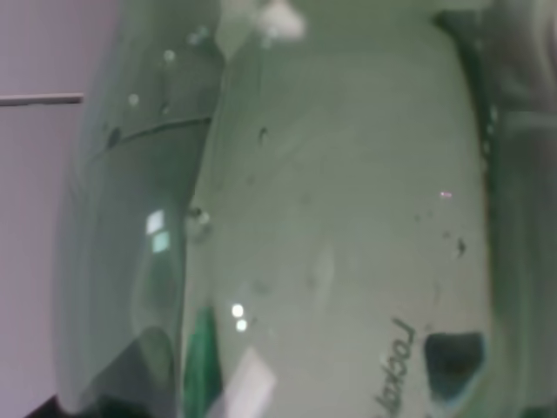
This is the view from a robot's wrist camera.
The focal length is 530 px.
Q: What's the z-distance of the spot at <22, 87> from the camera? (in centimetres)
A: about 39 cm
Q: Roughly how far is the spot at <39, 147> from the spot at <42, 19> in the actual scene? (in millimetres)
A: about 93 mm
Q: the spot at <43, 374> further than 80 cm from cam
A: no
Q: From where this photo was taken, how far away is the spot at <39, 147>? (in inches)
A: about 15 in
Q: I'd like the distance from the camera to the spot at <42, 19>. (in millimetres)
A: about 388 mm
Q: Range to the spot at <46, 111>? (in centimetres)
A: about 39 cm
